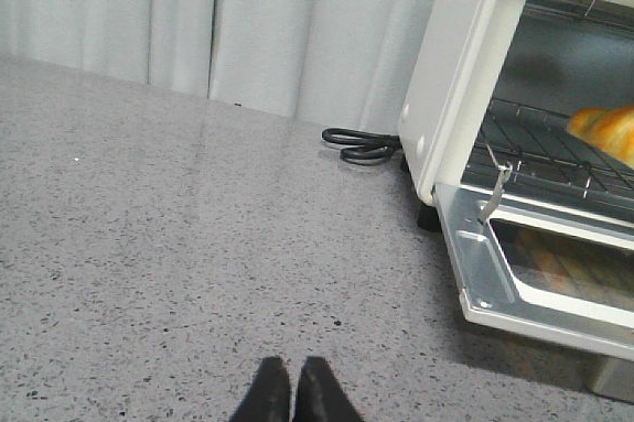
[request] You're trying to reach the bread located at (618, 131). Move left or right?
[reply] right
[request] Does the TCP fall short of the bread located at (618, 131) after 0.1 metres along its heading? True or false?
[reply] true
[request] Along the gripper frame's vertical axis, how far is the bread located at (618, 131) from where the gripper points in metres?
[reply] up 0.010 metres
